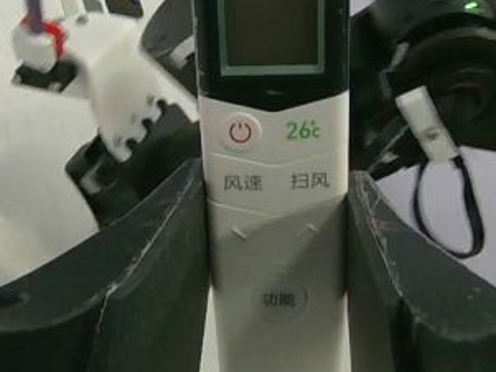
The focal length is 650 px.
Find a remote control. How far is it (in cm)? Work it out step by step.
Pixel: (279, 116)
Edge pixels: (201, 141), (346, 141)
Size in the image = 346 - 201 = 145 px
Physical size ≈ 2.8 cm
Depth = focal length · physical size / size in the image = 650 · 2.8 / 145 = 12.6 cm
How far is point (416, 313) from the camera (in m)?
0.069
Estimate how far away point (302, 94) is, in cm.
12.3
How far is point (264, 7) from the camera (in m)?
0.118
